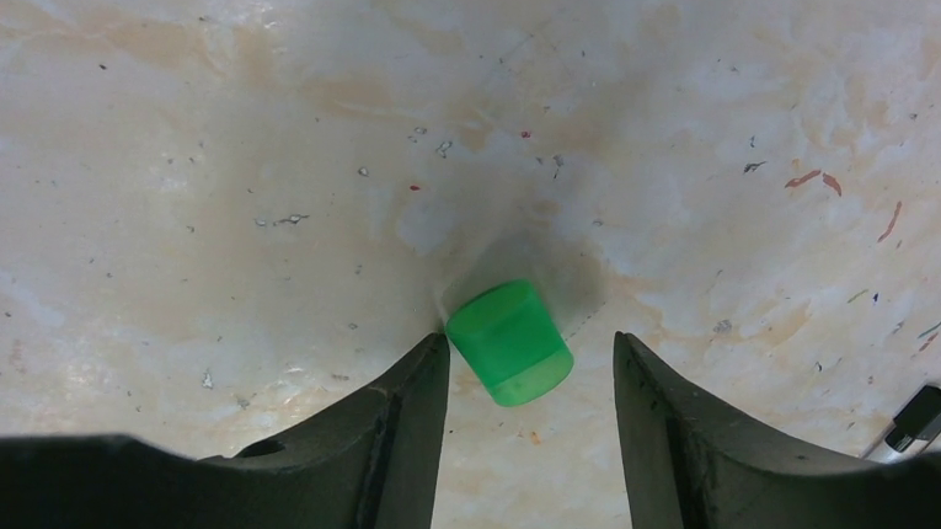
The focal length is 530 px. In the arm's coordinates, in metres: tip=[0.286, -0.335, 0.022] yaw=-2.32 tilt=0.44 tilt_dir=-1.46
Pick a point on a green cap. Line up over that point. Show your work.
Green cap: at (501, 331)
Spot straight below the gripper: (530, 346)
Error right in the picture ~ -0.008 m
Error up in the picture ~ 0.007 m
Picture right, in the arm's axes = (cos(yaw), sin(yaw)) = (cos(-2.32), sin(-2.32)) = (-0.681, -0.732)
Picture up, in the arm's axes = (-sin(yaw), cos(yaw)) = (0.732, -0.681)
Move = error right * picture right + error up * picture up = -0.008 * (-0.681, -0.732) + 0.007 * (0.732, -0.681) = (0.011, 0.001) m
Target = tip + move = (0.286, -0.335) + (0.011, 0.001) = (0.297, -0.334) m
Length of the move = sqrt(0.011**2 + 0.001**2) = 0.011 m
Lined up before moving (within 0.02 m)? 0.011 < 0.02, so yes
